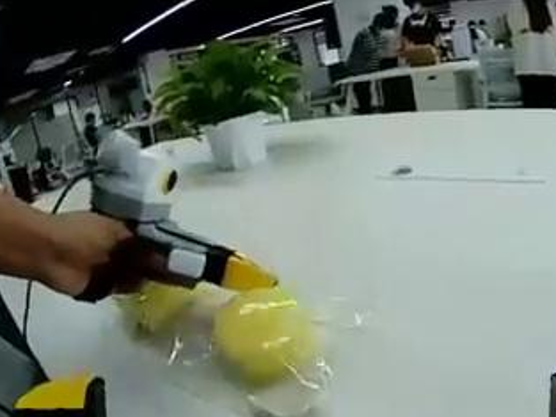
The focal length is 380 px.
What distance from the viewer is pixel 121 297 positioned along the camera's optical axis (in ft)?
1.260

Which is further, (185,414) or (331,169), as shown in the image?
(331,169)

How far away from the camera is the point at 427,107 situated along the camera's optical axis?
2996 millimetres

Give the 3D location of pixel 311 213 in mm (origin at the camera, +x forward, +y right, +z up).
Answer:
(560, 50, -8)

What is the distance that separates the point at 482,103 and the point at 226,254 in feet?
10.736

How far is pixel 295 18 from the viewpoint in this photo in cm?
554.3

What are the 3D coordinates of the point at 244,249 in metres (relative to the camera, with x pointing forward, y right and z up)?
(0.505, -0.046, -0.055)

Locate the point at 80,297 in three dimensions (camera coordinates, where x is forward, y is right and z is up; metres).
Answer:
(0.318, -0.192, -0.083)

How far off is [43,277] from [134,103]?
6.252m

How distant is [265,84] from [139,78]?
581.5cm

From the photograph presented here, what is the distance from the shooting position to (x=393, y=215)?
48.5 centimetres

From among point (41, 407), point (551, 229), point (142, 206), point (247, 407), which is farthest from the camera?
point (551, 229)

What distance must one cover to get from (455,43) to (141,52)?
5089 millimetres

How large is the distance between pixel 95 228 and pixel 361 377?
0.833 feet

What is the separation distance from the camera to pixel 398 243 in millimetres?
414

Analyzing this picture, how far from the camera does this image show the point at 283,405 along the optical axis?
24.6 centimetres

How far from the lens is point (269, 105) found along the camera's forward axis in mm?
867

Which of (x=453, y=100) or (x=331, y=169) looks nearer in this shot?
(x=331, y=169)

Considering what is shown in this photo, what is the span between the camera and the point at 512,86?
8.139 ft

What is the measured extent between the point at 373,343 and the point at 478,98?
10.790 ft

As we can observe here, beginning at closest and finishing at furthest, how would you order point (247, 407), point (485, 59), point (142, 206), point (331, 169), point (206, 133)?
point (247, 407)
point (142, 206)
point (331, 169)
point (206, 133)
point (485, 59)

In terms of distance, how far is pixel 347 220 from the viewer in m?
0.508

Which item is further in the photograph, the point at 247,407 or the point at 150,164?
the point at 150,164
